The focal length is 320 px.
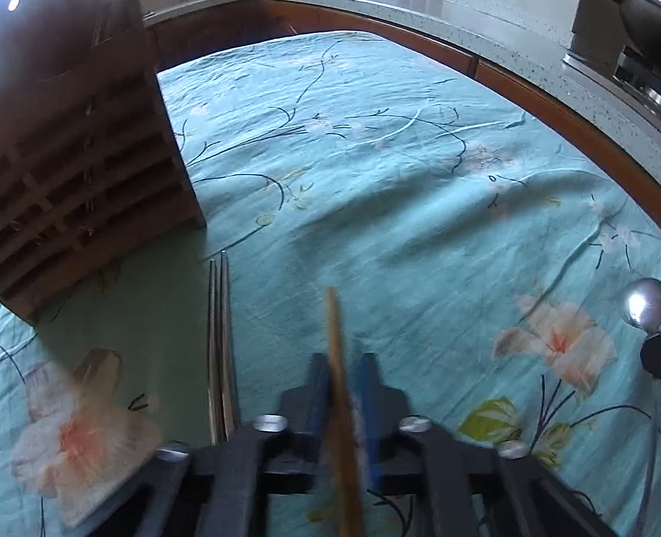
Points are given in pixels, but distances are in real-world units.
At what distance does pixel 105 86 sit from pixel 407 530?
0.204 meters

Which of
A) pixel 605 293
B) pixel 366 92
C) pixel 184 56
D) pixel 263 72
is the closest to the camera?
pixel 605 293

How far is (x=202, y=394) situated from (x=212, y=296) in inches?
1.84

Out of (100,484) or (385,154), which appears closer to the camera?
(100,484)

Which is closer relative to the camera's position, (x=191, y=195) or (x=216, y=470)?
(x=216, y=470)

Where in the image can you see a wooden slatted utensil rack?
[58, 189]

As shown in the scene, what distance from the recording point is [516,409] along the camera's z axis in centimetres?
11.0

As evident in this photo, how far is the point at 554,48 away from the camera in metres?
0.350

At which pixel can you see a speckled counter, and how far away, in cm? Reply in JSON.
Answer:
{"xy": [512, 37], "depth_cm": 33.3}

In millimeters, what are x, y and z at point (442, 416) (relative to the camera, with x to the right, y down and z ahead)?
(44, 58, 111)

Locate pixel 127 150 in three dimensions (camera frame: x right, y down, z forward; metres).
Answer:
(-0.091, -0.054, 0.118)

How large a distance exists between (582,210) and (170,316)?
0.269 metres

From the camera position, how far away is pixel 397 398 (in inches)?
3.60

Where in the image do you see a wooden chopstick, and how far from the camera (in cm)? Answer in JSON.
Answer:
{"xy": [337, 335], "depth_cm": 13.3}

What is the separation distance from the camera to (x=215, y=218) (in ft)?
0.572

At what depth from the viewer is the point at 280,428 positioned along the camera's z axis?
75 millimetres

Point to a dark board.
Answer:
[6,26]

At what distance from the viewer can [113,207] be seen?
5.16 inches

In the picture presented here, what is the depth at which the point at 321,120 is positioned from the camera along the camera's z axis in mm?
235

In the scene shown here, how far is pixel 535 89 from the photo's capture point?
0.900ft

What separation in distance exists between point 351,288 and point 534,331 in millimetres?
92
